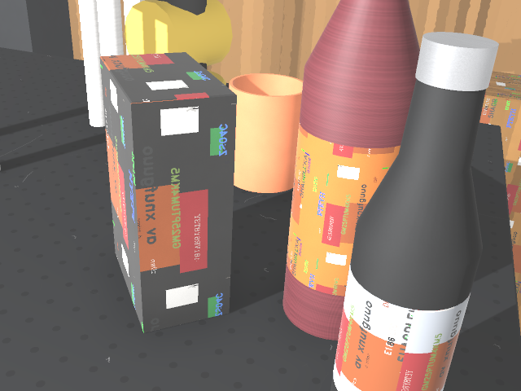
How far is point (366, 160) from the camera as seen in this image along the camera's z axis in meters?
0.34

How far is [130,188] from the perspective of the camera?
362mm

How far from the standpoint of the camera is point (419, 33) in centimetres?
318.2

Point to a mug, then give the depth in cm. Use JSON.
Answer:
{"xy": [266, 131], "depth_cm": 56.8}

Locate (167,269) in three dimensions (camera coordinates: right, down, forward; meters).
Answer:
(-0.064, 0.050, 0.381)

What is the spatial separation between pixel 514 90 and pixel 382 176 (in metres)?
1.25

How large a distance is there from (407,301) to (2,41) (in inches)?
74.25

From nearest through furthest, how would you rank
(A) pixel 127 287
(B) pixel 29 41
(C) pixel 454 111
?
(C) pixel 454 111 → (A) pixel 127 287 → (B) pixel 29 41

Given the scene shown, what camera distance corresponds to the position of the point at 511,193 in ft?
4.75

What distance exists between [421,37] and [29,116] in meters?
2.83

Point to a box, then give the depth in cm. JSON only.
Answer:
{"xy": [170, 184], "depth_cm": 35.3}

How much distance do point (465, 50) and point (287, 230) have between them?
13.21 inches

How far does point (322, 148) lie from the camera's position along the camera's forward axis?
0.34 meters

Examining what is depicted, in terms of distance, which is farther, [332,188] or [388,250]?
[332,188]

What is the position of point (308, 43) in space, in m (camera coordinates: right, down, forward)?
(0.277, -0.867, 3.195)

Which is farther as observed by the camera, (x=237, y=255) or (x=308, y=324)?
(x=237, y=255)

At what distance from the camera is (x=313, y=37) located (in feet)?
10.43

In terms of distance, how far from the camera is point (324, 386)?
1.195ft

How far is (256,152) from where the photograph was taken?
58.1 cm
